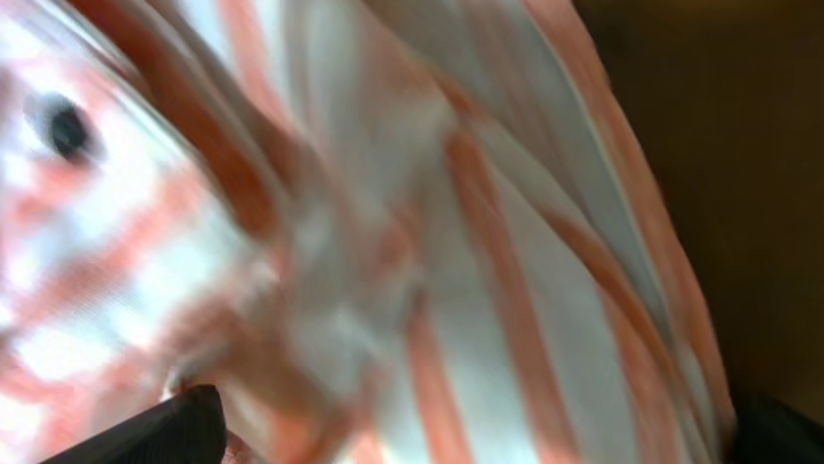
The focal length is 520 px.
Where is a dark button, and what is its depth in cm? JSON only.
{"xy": [65, 126], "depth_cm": 10.1}
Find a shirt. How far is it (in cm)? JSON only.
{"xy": [347, 230], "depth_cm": 9.8}
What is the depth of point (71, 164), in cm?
10.3
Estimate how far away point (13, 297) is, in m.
0.110
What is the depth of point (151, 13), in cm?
9.9
